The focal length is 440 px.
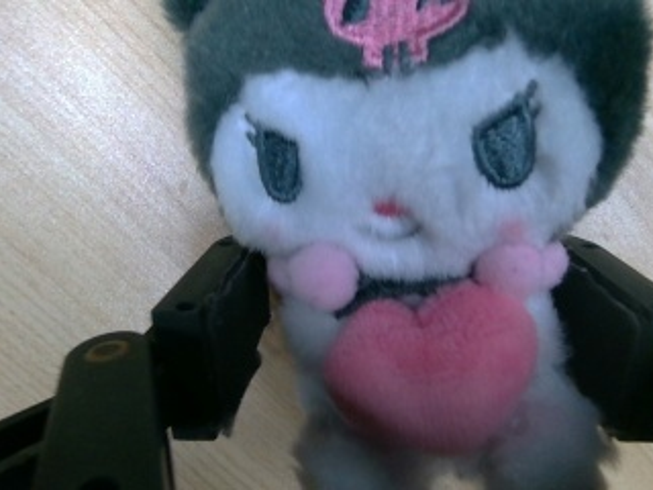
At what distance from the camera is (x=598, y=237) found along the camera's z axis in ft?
0.356

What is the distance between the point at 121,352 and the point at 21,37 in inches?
3.00

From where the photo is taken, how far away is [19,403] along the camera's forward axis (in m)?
0.117

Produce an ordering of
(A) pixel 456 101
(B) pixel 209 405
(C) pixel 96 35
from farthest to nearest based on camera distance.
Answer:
(C) pixel 96 35, (B) pixel 209 405, (A) pixel 456 101

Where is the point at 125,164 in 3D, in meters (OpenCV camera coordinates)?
(-0.046, -0.018, 0.105)

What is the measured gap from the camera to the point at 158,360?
0.070 metres

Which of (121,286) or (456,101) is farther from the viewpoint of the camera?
(121,286)

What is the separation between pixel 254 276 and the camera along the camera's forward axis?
0.284ft

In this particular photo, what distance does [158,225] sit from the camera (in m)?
0.108

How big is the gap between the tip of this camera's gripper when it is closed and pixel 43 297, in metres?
0.086

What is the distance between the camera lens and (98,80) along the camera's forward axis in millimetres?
101

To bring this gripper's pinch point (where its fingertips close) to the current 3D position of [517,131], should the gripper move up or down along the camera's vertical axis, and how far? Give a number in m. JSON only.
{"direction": "up", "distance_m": 0.022}

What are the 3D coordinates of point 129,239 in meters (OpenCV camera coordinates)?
(-0.046, -0.001, 0.108)

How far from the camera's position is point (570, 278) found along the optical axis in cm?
8.3

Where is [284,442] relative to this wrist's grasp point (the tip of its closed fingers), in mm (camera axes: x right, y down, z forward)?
(-30, 44, 9)

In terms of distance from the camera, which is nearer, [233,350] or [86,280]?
[233,350]

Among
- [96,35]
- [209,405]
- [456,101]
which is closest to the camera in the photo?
[456,101]

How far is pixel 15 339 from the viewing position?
0.113 meters

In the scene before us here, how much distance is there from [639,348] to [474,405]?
31mm

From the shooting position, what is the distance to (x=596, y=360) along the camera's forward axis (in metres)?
0.074

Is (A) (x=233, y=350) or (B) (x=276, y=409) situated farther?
(B) (x=276, y=409)

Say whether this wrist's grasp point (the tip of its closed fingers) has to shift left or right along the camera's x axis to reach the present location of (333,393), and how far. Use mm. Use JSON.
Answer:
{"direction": "left", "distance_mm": 17}

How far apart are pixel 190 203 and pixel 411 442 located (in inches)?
2.90

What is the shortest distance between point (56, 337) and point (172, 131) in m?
0.058

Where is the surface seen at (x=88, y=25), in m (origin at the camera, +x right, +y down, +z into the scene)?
(-0.051, -0.047, 0.099)

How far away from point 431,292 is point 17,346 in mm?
106
